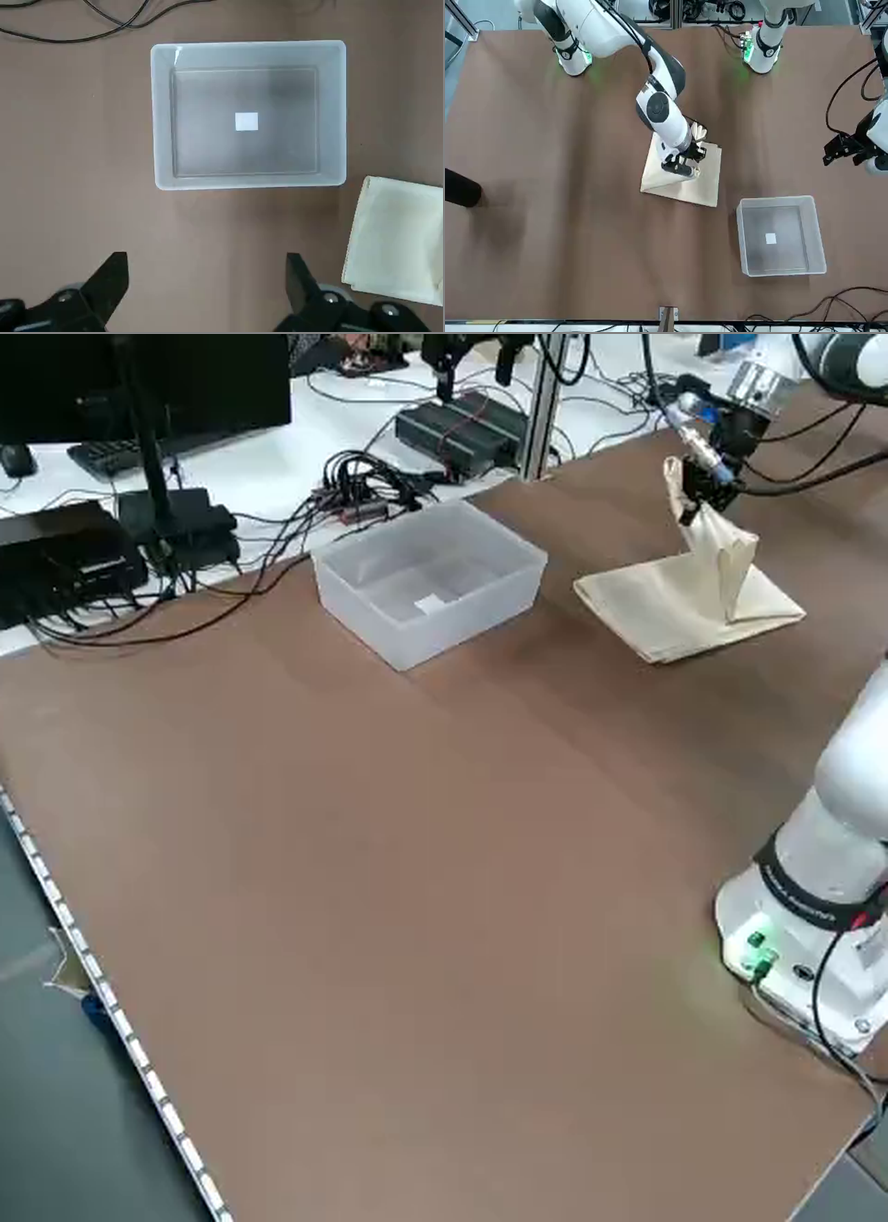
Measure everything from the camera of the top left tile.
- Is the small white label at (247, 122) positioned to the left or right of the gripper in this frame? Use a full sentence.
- In the photo, the small white label at (247, 122) is found to the right of the gripper.
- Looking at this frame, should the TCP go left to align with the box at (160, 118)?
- Yes
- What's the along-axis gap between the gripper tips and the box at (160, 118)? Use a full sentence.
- Projected onto the approach axis, the distance from the fingertips to the box at (160, 118) comes to 32.9 cm.
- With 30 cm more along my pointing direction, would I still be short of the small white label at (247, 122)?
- Yes
